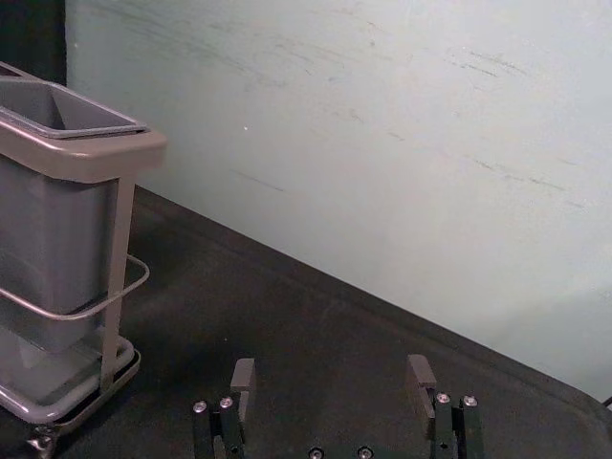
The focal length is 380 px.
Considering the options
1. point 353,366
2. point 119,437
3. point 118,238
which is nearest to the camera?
point 118,238

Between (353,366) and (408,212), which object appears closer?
(353,366)

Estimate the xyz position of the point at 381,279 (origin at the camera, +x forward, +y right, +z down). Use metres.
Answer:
(0.755, 0.152, 0.099)

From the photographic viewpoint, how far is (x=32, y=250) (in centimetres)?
16.6

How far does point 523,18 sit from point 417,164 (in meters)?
0.254

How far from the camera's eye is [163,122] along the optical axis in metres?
0.773

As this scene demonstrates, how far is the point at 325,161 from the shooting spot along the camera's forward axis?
0.700 m

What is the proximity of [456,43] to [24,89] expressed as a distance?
0.581 m

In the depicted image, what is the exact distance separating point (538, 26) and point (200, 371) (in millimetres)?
629

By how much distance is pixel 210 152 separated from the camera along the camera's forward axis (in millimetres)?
765

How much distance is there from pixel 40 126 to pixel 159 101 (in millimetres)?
687

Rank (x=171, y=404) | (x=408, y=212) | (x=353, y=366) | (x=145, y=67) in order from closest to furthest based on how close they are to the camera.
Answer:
(x=171, y=404), (x=353, y=366), (x=408, y=212), (x=145, y=67)

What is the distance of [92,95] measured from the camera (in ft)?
2.624

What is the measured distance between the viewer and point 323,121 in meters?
0.676

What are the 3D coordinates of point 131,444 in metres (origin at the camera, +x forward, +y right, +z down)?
(0.213, -0.099, 0.122)

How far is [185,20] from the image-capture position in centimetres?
68.3

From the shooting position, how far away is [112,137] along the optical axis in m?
0.157

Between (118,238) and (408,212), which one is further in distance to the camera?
(408,212)

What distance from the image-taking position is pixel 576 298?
656 millimetres

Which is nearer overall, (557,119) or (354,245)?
(557,119)

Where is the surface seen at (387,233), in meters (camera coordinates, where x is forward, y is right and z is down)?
(0.716, 0.156, 0.007)

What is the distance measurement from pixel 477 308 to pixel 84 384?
0.681m

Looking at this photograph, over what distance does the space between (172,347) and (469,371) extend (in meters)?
0.271
